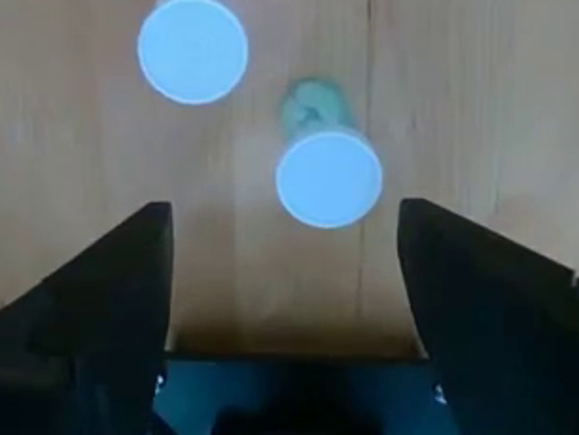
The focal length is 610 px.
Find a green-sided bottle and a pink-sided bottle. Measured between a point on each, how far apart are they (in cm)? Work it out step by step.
Green-sided bottle: pixel (330, 173), depth ≈ 14.9 cm
Pink-sided bottle: pixel (195, 48), depth ≈ 14.3 cm
Gap across the image ≈ 4.4 cm
Depth gap = 14.9 − 14.3 = 0.6 cm
Straight-line distance = √(gap across the image² + depth gap²) = √(4.4² + 0.6²) = 4.4 cm
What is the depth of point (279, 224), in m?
0.225
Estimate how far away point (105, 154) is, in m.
0.221
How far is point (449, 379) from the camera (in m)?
0.087
